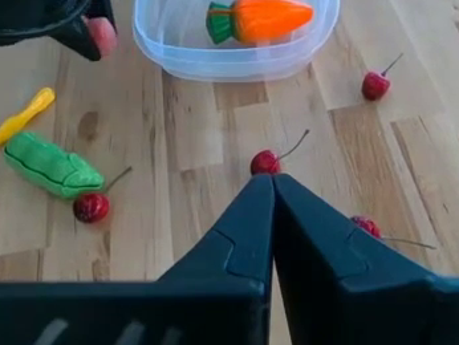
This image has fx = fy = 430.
Prompt: i need the depth for the green pepper
(Unit: inches)
Response: 12.5

Prompt: What gripper opening do I need for the green pepper? (Unit: inches)
Response: 1.3

Prompt: Tell me the distance from the viewpoint to the orange toy carrot. (Unit: inches)
Response: 14.9

